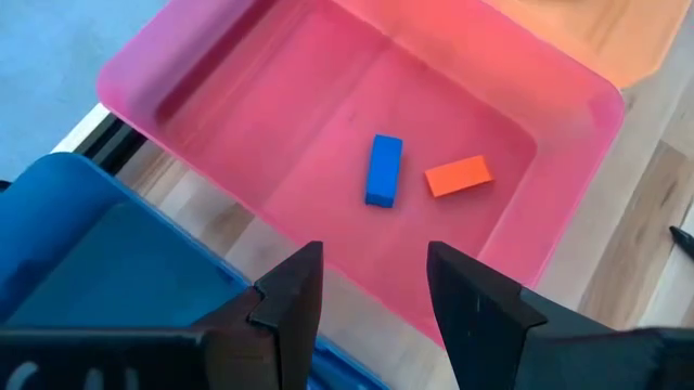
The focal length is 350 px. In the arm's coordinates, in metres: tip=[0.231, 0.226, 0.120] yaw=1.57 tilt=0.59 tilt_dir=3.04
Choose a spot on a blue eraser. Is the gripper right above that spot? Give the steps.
Blue eraser: pixel (383, 170)
Where the gripper would land: (352, 273)
Gap right in the picture ≈ 0.021 m
Gap up in the picture ≈ 0.069 m
Picture right, in the arm's axes = (cos(yaw), sin(yaw)) = (cos(1.57), sin(1.57)) = (0.001, 1.000)
Picture up, in the arm's axes = (-sin(yaw), cos(yaw)) = (-1.000, 0.001)
Move = gap right × picture right + gap up × picture up = 0.021 × (0.001, 1.000) + 0.069 × (-1.000, 0.001) = (-0.069, 0.021) m
New position = tip + move = (0.231, 0.226) + (-0.069, 0.021) = (0.162, 0.247) m
Distance to move = √((-0.069)² + 0.021²) = 0.072 m
Lined up (within 0.02 m)? 0.072 ≥ 0.02, so no
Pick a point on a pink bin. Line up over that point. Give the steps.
Pink bin: pixel (564, 184)
Where the gripper would land: (352, 273)
Gap right in the picture ≈ 0.128 m
Gap up in the picture ≈ 0.052 m
Picture right, in the arm's axes = (cos(yaw), sin(yaw)) = (cos(1.57), sin(1.57)) = (0.001, 1.000)
Picture up, in the arm's axes = (-sin(yaw), cos(yaw)) = (-1.000, 0.001)
Move = gap right × picture right + gap up × picture up = 0.128 × (0.001, 1.000) + 0.052 × (-1.000, 0.001) = (-0.052, 0.128) m
New position = tip + move = (0.231, 0.226) + (-0.052, 0.128) = (0.179, 0.354) m
Distance to move = √((-0.052)² + 0.128²) = 0.138 m
Lined up before moving (within 0.02 m)? 0.138 ≥ 0.02, so no
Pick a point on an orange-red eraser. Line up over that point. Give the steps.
Orange-red eraser: pixel (457, 174)
Where the gripper would land: (352, 273)
Gap right in the picture ≈ 0.074 m
Gap up in the picture ≈ 0.068 m
Picture right, in the arm's axes = (cos(yaw), sin(yaw)) = (cos(1.57), sin(1.57)) = (0.001, 1.000)
Picture up, in the arm's axes = (-sin(yaw), cos(yaw)) = (-1.000, 0.001)
Move = gap right × picture right + gap up × picture up = 0.074 × (0.001, 1.000) + 0.068 × (-1.000, 0.001) = (-0.068, 0.074) m
New position = tip + move = (0.231, 0.226) + (-0.068, 0.074) = (0.163, 0.300) m
Distance to move = √((-0.068)² + 0.074²) = 0.100 m
Lined up before moving (within 0.02 m)? 0.100 ≥ 0.02, so no
